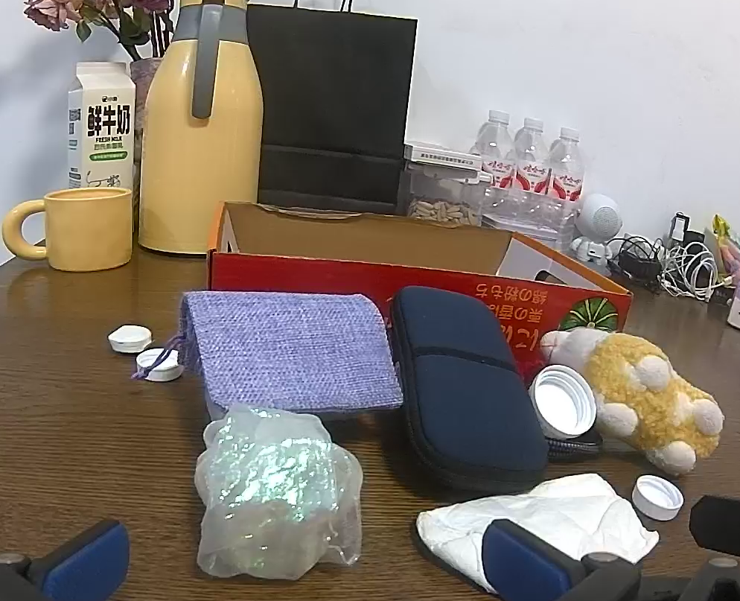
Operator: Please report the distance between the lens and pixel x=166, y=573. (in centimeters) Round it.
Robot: 18 centimeters
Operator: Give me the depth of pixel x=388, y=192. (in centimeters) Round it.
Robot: 75 centimeters
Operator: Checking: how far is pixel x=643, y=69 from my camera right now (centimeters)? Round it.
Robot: 86 centimeters
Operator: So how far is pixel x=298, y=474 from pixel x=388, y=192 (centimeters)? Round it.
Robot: 62 centimeters
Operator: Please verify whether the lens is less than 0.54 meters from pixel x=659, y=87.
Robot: nope
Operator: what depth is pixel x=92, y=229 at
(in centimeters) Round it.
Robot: 50 centimeters
